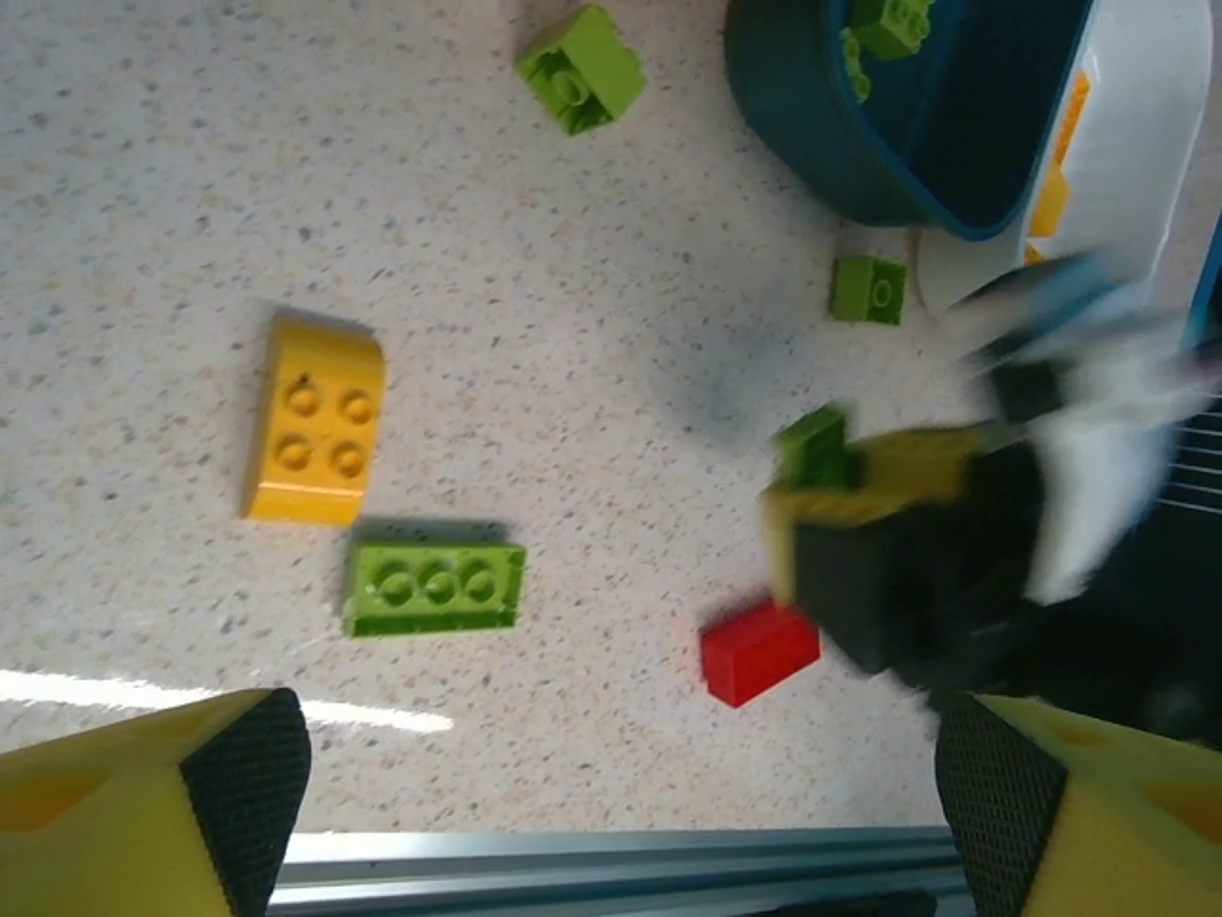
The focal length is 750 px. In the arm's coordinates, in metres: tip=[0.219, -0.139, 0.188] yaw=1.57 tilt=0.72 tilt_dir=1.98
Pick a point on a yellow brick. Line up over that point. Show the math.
Yellow brick: pixel (312, 449)
Spot straight below the gripper: (283, 489)
Error right in the image ~ 0.009 m
Error up in the image ~ 0.011 m
Image right, in the arm's axes = (cos(yaw), sin(yaw)) = (cos(1.57), sin(1.57)) = (0.001, 1.000)
Image up, in the arm's axes = (-sin(yaw), cos(yaw)) = (-1.000, 0.001)
Move = error right * image right + error up * image up = 0.009 * (0.001, 1.000) + 0.011 * (-1.000, 0.001) = (-0.011, 0.009) m
New position = tip + move = (0.219, -0.139) + (-0.011, 0.009) = (0.208, -0.130) m
Distance to move = sqrt((-0.011)**2 + 0.009**2) = 0.014 m
Already lined up (within 0.02 m)? 0.014 < 0.02, so yes
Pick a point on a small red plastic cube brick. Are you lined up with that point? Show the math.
Small red plastic cube brick: pixel (753, 650)
Spot straight below the gripper: (283, 489)
Error right in the image ~ 0.200 m
Error up in the image ~ -0.109 m
Image right, in the arm's axes = (cos(yaw), sin(yaw)) = (cos(1.57), sin(1.57)) = (0.001, 1.000)
Image up, in the arm's axes = (-sin(yaw), cos(yaw)) = (-1.000, 0.001)
Move = error right * image right + error up * image up = 0.200 * (0.001, 1.000) + (-0.109) * (-1.000, 0.001) = (0.109, 0.200) m
New position = tip + move = (0.219, -0.139) + (0.109, 0.200) = (0.328, 0.061) m
Distance to move = sqrt(0.109**2 + 0.200**2) = 0.228 m
Lined up (within 0.02 m)? 0.228 >= 0.02, so no
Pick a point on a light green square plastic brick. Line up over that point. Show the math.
Light green square plastic brick: pixel (867, 287)
Spot straight below the gripper: (283, 489)
Error right in the image ~ 0.270 m
Error up in the image ~ 0.060 m
Image right, in the arm's axes = (cos(yaw), sin(yaw)) = (cos(1.57), sin(1.57)) = (0.001, 1.000)
Image up, in the arm's axes = (-sin(yaw), cos(yaw)) = (-1.000, 0.001)
Move = error right * image right + error up * image up = 0.270 * (0.001, 1.000) + 0.060 * (-1.000, 0.001) = (-0.060, 0.270) m
New position = tip + move = (0.219, -0.139) + (-0.060, 0.270) = (0.159, 0.131) m
Distance to move = sqrt((-0.060)**2 + 0.270**2) = 0.277 m
Already lined up (within 0.02 m)? 0.277 >= 0.02, so no
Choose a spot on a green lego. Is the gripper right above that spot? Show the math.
Green lego: pixel (579, 67)
Spot straight below the gripper: (283, 489)
Error right in the image ~ 0.098 m
Error up in the image ~ 0.127 m
Image right, in the arm's axes = (cos(yaw), sin(yaw)) = (cos(1.57), sin(1.57)) = (0.001, 1.000)
Image up, in the arm's axes = (-sin(yaw), cos(yaw)) = (-1.000, 0.001)
Move = error right * image right + error up * image up = 0.098 * (0.001, 1.000) + 0.127 * (-1.000, 0.001) = (-0.127, 0.098) m
New position = tip + move = (0.219, -0.139) + (-0.127, 0.098) = (0.092, -0.041) m
Distance to move = sqrt((-0.127)**2 + 0.098**2) = 0.160 m
Lined up (within 0.02 m)? 0.160 >= 0.02, so no
